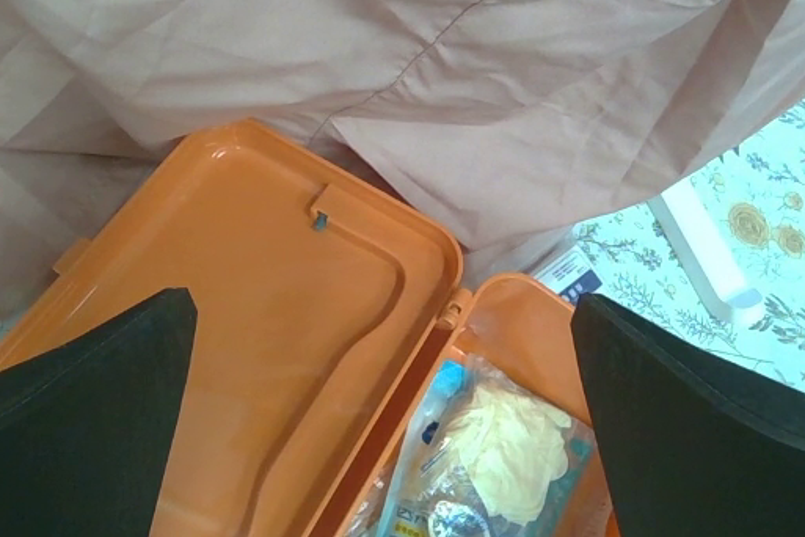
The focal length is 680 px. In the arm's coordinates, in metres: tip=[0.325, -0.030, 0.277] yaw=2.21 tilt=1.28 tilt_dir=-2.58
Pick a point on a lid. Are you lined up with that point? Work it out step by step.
Lid: at (316, 267)
Going straight down, the gripper lands at: (291, 407)
Error right in the image ≈ 0.009 m
Error up in the image ≈ 0.068 m
Image right, in the arm's axes = (cos(yaw), sin(yaw)) = (cos(2.21), sin(2.21)) = (-0.597, 0.803)
Image up, in the arm's axes = (-sin(yaw), cos(yaw)) = (-0.803, -0.597)
Move = error right × image right + error up × image up = 0.009 × (-0.597, 0.803) + 0.068 × (-0.803, -0.597) = (-0.060, -0.033) m
Target = tip + move = (0.325, -0.030) + (-0.060, -0.033) = (0.265, -0.063) m
Length of the move = √((-0.060)² + (-0.033)²) = 0.068 m
Lined up (within 0.02 m)? 0.068 ≥ 0.02, so no
